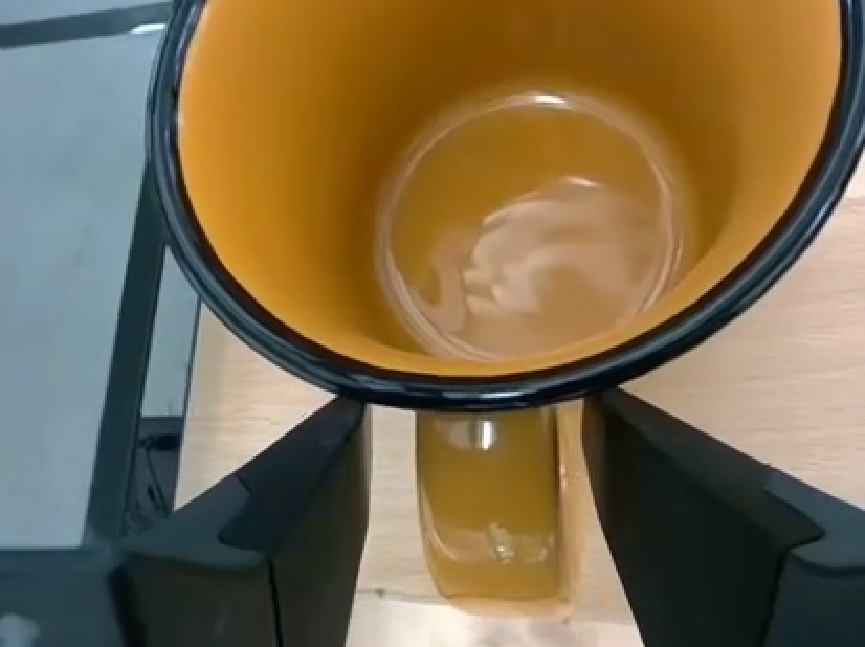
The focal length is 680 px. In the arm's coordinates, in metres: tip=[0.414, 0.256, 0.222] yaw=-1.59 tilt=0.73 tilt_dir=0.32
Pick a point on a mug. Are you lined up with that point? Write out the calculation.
Mug: pixel (509, 116)
Spot straight below the gripper: (472, 415)
Offset right in the picture: about 0.007 m
Offset up in the picture: about 0.066 m
Picture right, in the arm's axes = (cos(yaw), sin(yaw)) = (cos(-1.59), sin(-1.59)) = (-0.019, -1.000)
Picture up, in the arm's axes = (-sin(yaw), cos(yaw)) = (1.000, -0.019)
Move = offset right * picture right + offset up * picture up = 0.007 * (-0.019, -1.000) + 0.066 * (1.000, -0.019) = (0.066, -0.008) m
New position = tip + move = (0.414, 0.256) + (0.066, -0.008) = (0.480, 0.248) m
Length of the move = sqrt(0.066^2 + (-0.008)^2) = 0.066 m
Lined up (within 0.02 m)? 0.066 >= 0.02, so no
